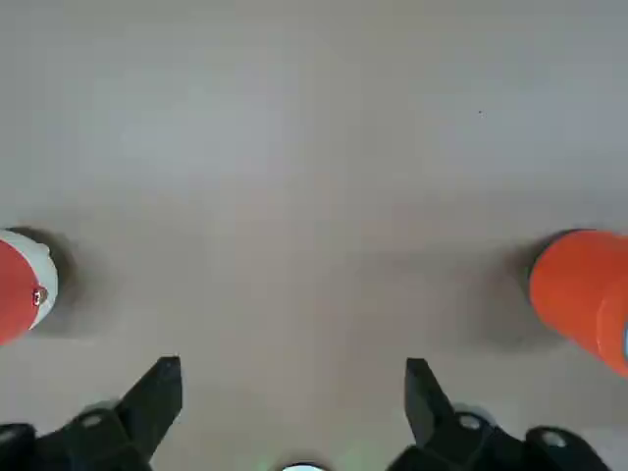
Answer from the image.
Between the spot at (259, 393) and the spot at (493, 26), which is at greater depth?
a. the spot at (493, 26)
b. the spot at (259, 393)
b. the spot at (259, 393)
Tell me how far into the scene the spot at (507, 255) sits, measured from the camera.
a. 981 millimetres
b. 401 millimetres
c. 627 millimetres
c. 627 millimetres
Depth estimate for the spot at (255, 304), please.
a. 652 millimetres
b. 97 millimetres
c. 345 millimetres
d. 183 millimetres
a. 652 millimetres
Find the depth of the spot at (275, 279).
a. 642 millimetres
b. 353 millimetres
a. 642 millimetres
Estimate how far from the lens the spot at (221, 224) is.
a. 626 millimetres
b. 898 millimetres
a. 626 millimetres
What is the depth value of the spot at (123, 236)?
a. 234 millimetres
b. 385 millimetres
c. 634 millimetres
c. 634 millimetres
distance the spot at (255, 304) and the spot at (259, 393)
a. 814 millimetres
b. 170 millimetres
c. 1780 millimetres
d. 372 millimetres
b. 170 millimetres
